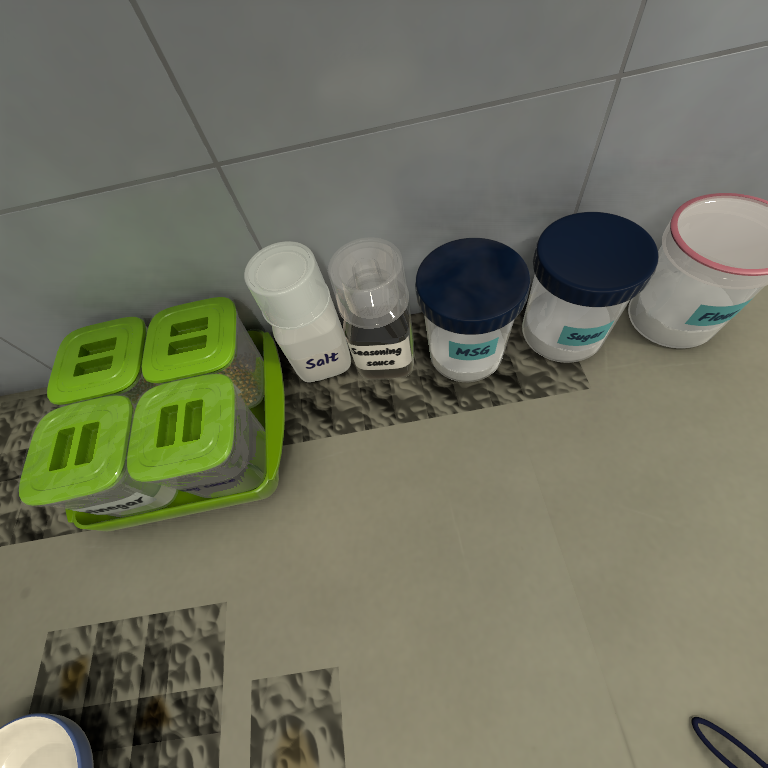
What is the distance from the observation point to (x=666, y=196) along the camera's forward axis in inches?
12.73

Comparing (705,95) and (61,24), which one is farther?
(705,95)

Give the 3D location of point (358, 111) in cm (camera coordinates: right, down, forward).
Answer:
(-1.5, -16.0, 23.8)

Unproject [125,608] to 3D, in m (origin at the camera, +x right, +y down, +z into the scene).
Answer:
(-0.196, 0.170, 0.306)

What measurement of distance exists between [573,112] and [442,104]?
87mm

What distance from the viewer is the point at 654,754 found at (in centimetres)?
23.0

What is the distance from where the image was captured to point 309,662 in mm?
273

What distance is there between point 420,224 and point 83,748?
0.411 metres

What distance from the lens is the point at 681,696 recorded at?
0.788 feet

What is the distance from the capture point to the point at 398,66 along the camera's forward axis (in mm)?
221

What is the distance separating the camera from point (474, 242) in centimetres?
30.5

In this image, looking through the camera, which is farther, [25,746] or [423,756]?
[25,746]

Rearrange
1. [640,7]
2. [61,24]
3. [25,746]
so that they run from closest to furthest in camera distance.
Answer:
[61,24]
[640,7]
[25,746]

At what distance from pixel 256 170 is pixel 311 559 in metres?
0.275

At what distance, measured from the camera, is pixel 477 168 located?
28.0cm

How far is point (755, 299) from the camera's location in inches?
14.25

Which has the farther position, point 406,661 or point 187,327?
point 187,327

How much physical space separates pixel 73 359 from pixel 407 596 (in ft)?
1.034

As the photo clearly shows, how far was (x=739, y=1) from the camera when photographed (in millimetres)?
218

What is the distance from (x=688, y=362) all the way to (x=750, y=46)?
21.2 cm

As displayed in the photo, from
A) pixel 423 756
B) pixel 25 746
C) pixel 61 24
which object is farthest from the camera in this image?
pixel 25 746

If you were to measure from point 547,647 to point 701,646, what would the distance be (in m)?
0.092

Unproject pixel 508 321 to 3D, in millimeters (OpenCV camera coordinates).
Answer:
(86, -43, 279)
